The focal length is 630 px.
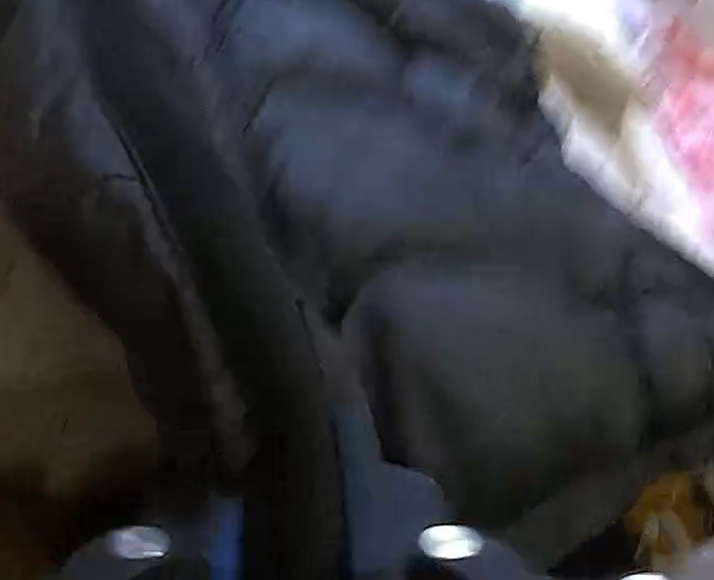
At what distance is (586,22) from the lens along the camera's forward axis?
74.4cm

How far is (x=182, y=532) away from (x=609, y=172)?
30.22 inches

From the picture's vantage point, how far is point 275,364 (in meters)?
0.106

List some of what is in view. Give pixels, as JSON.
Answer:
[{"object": "black puffer jacket", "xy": [344, 72]}]

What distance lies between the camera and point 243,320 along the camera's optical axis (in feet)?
0.356

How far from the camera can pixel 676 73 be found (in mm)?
1091

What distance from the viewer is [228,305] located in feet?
0.359

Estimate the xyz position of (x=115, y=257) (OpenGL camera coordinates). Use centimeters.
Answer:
(-4.4, 0.6, -11.2)

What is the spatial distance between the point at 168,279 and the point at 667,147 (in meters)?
0.994

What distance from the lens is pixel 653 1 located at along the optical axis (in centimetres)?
112.3

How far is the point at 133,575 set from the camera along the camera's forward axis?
0.072 metres

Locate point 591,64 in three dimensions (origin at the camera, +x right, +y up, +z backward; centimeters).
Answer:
(29.4, 27.3, -71.7)

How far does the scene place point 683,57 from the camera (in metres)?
1.139
